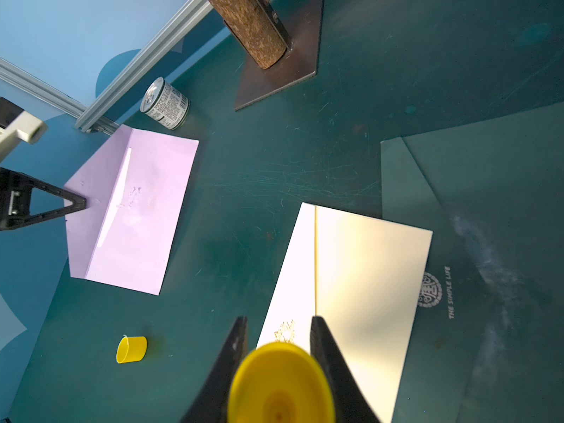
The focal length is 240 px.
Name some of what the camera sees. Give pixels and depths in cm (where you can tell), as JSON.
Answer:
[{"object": "tin can", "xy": [165, 101], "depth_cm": 43.9}, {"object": "glue stick", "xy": [279, 388]}, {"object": "yellow cap", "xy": [132, 350], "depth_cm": 30.2}, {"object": "cream envelope", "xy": [369, 278], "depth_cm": 18.8}, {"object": "dark green envelope", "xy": [505, 176], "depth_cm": 16.1}]

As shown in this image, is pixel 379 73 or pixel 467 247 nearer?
pixel 467 247

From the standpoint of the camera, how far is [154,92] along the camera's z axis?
44.4 centimetres

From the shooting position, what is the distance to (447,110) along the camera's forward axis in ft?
0.64

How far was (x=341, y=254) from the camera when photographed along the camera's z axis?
8.09 inches

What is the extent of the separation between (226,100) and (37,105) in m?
0.61

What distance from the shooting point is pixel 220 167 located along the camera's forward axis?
0.34 meters

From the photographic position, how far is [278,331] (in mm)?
216

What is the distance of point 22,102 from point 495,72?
3.104 feet

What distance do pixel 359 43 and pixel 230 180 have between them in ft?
0.72

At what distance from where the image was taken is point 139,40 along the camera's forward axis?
54.0 cm

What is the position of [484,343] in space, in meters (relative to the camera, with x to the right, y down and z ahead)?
(0.115, 0.070, 0.145)

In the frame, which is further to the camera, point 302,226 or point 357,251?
point 302,226

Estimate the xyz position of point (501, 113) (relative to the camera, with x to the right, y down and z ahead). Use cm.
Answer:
(15.7, -6.6, 17.4)

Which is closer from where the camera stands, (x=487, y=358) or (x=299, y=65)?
(x=487, y=358)

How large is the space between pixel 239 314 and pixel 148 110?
0.40 metres

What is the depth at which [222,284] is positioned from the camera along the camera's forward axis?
0.27 meters

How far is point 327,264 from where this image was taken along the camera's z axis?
0.21m
